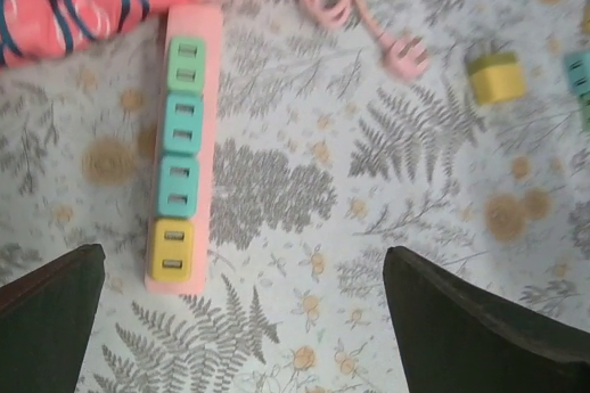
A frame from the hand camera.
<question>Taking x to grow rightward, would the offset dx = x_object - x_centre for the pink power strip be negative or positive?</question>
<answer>Negative</answer>
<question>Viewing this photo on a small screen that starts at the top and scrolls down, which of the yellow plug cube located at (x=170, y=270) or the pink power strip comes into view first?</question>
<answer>The pink power strip</answer>
